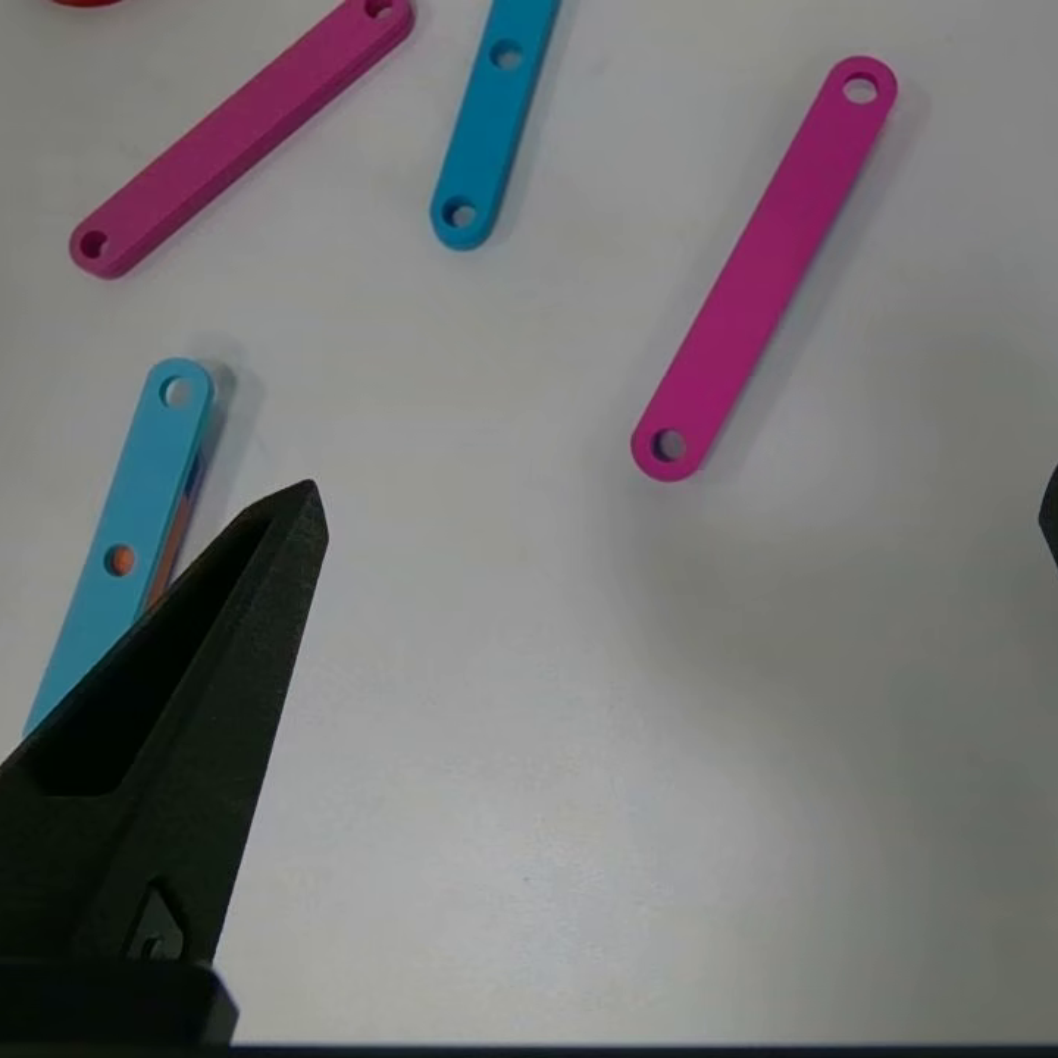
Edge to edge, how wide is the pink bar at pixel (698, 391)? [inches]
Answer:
About 0.8 inches.
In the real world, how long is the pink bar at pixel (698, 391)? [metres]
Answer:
About 0.130 metres.
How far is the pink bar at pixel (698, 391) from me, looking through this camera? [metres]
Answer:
About 0.253 metres.
